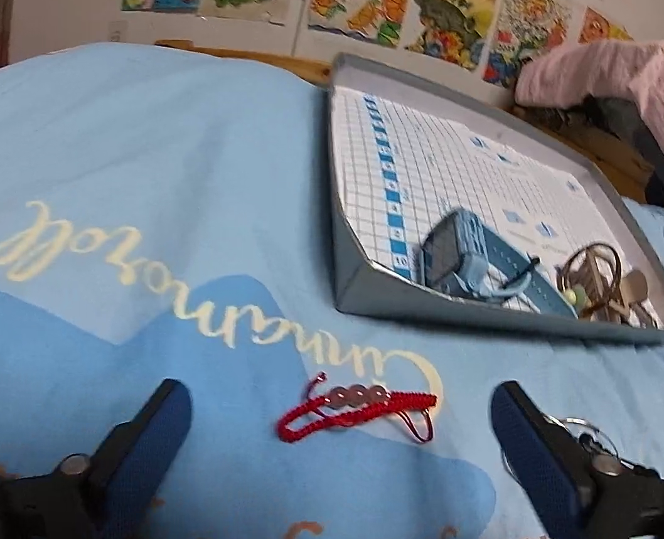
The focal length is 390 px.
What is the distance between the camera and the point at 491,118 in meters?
0.362

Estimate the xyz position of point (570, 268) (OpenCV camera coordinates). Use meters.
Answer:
(0.182, -0.002, 0.257)

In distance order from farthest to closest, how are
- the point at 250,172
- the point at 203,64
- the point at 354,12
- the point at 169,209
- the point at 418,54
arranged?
the point at 418,54, the point at 354,12, the point at 203,64, the point at 250,172, the point at 169,209

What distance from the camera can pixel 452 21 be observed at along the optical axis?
36.12 inches

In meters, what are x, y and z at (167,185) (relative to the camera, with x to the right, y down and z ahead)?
(-0.074, -0.038, 0.162)

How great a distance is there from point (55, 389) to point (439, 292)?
151 millimetres

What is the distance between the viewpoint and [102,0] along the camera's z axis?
0.791 meters

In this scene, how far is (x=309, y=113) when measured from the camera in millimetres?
263

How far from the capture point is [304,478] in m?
0.104

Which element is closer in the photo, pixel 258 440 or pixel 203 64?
pixel 258 440

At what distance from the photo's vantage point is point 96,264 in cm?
11.1

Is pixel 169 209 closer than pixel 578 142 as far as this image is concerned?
Yes

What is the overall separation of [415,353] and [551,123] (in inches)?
39.91

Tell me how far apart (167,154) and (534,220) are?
0.279 m

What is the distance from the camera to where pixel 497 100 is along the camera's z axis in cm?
105.9

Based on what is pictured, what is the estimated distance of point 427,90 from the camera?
34.1 cm

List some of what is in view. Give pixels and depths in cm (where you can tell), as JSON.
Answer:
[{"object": "blue watch", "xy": [464, 258], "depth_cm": 17.2}, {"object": "red cord bracelet", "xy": [357, 409]}, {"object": "grey tray", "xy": [511, 324], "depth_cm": 19.0}]

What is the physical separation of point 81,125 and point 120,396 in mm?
161
